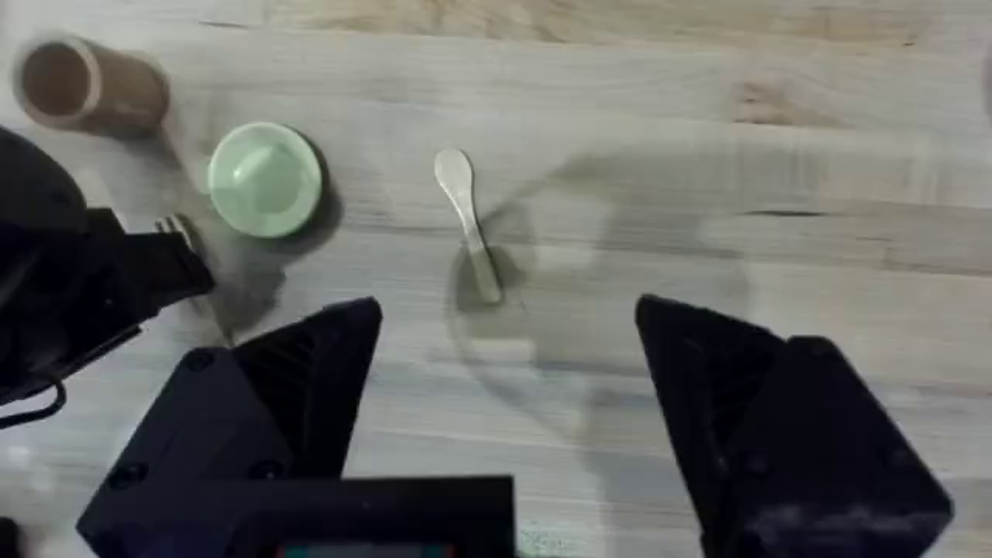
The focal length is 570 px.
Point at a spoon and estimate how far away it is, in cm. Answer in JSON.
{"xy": [470, 222], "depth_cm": 39.6}
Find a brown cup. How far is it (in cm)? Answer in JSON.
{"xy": [84, 86], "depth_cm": 37.9}
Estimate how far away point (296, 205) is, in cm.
39.6
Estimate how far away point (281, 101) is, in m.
0.395
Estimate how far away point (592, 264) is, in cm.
39.6
